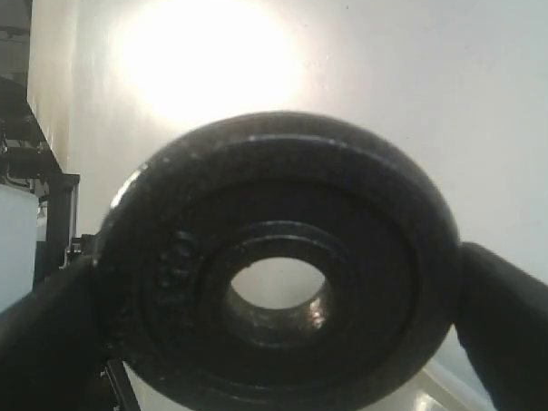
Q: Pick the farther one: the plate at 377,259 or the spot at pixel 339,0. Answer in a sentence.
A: The spot at pixel 339,0 lies farther out.
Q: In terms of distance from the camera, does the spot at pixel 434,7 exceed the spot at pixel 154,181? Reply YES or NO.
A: YES
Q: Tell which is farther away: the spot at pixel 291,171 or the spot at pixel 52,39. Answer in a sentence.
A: The farther one is the spot at pixel 52,39.
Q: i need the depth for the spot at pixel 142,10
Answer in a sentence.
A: The depth is 55.6 centimetres.
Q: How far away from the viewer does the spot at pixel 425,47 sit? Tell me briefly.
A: 19.7 centimetres from the camera.
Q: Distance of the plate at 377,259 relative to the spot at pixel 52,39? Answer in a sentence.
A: I'd say 142.2 centimetres.
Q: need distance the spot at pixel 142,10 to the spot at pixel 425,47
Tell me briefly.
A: Approximately 46.3 centimetres.
